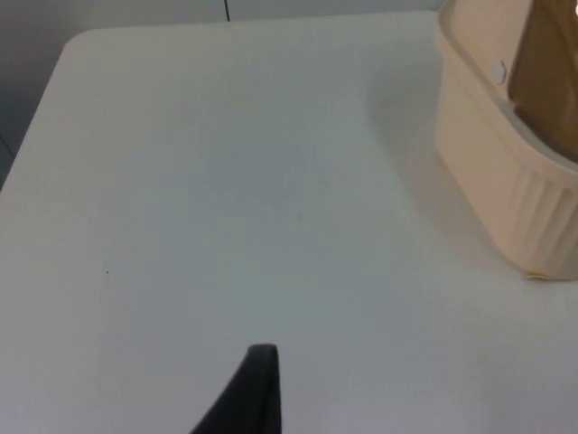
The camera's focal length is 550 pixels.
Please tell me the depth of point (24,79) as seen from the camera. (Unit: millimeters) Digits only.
815
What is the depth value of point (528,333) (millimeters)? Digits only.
428
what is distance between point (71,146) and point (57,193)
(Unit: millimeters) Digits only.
71
